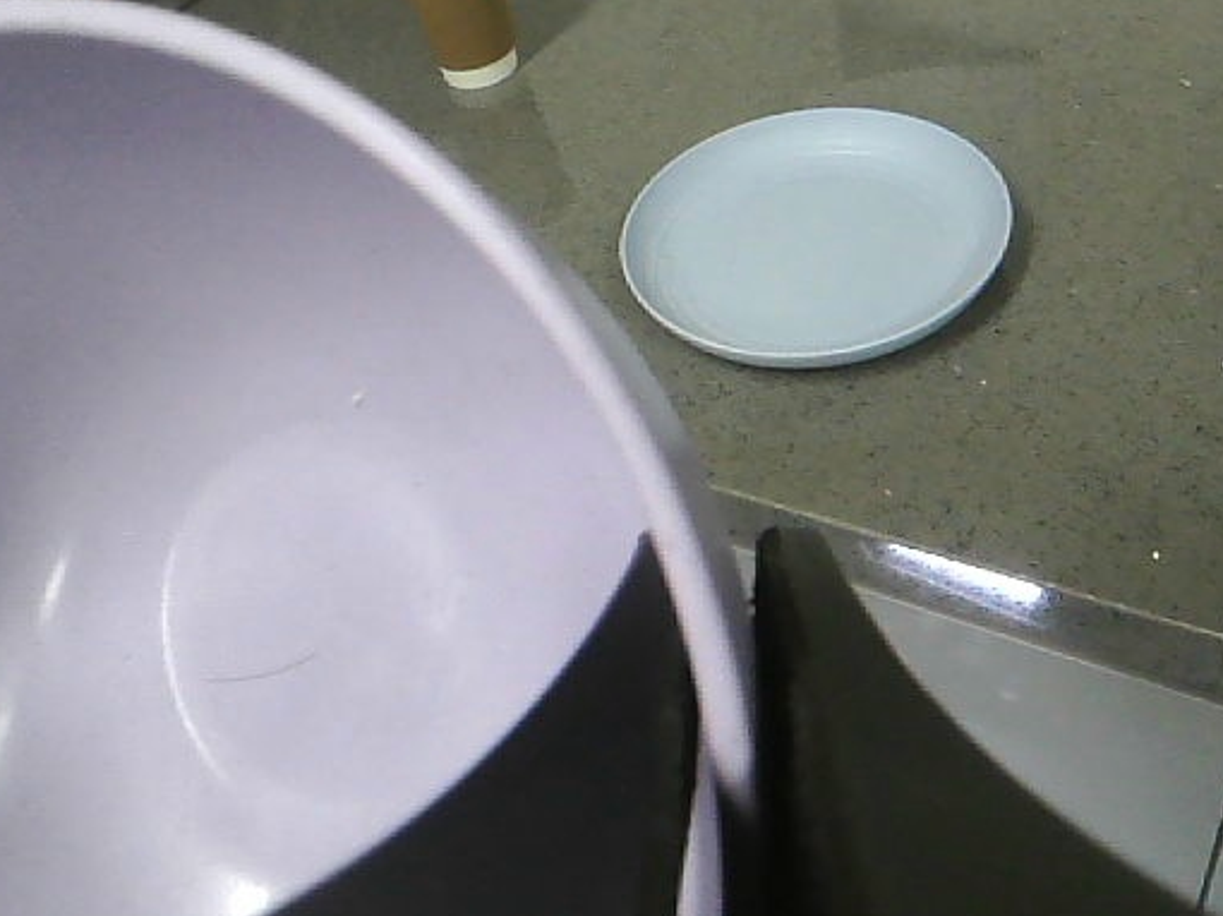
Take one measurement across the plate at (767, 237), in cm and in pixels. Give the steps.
Physical size ≈ 22.0 cm
Endpoints: (622, 237), (1008, 237)
Size in pixels = 1008 - 622 = 386 px
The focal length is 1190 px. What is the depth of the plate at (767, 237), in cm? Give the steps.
Distance = focal length * physical size / size in pixels = 1190 * 22.0 / 386 = 67.8 cm
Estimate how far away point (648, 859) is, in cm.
6.5
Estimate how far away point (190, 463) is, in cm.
16.1
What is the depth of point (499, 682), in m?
0.15
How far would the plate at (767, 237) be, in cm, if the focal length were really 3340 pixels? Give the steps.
Distance = focal length * physical size / size in pixels = 3340 * 22.0 / 386 = 190.4 cm
